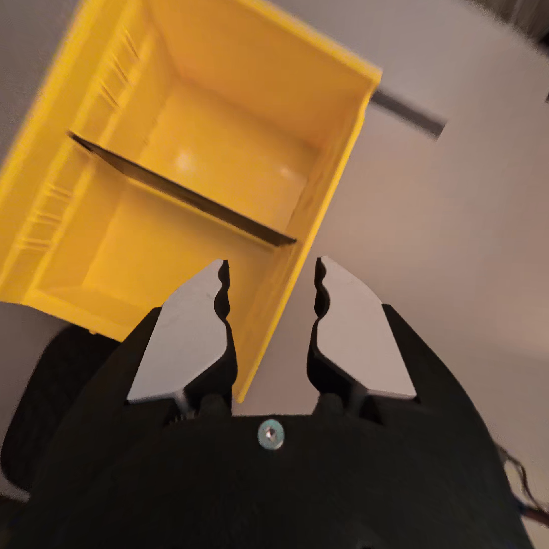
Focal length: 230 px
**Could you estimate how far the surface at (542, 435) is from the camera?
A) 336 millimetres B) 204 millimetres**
A)

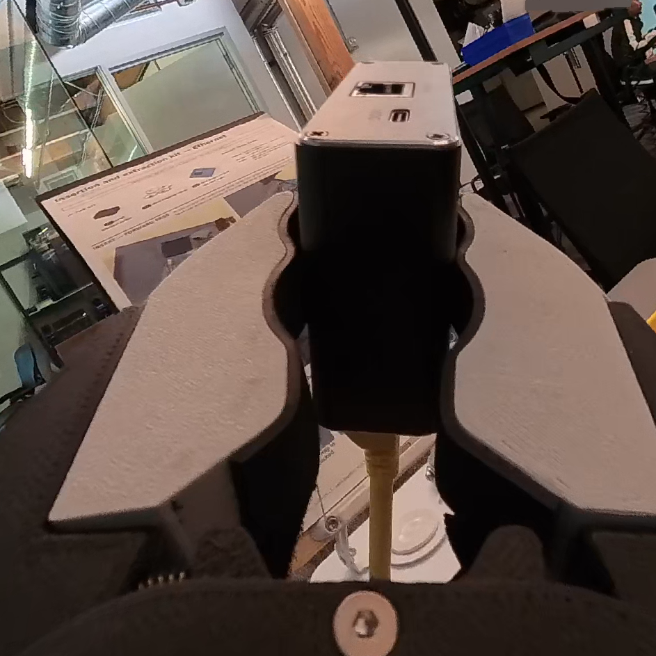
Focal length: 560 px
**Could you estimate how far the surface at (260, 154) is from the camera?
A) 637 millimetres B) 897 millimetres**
A)

